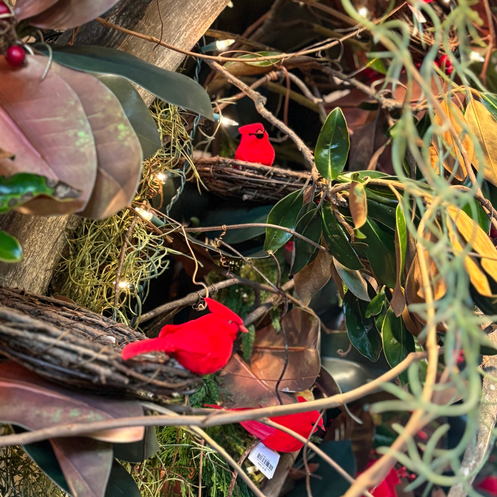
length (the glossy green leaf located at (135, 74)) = 16.4 cm
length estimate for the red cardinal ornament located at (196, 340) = 11.0 cm
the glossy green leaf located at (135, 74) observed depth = 67.6 cm
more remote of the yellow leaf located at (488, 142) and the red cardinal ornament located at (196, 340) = the yellow leaf
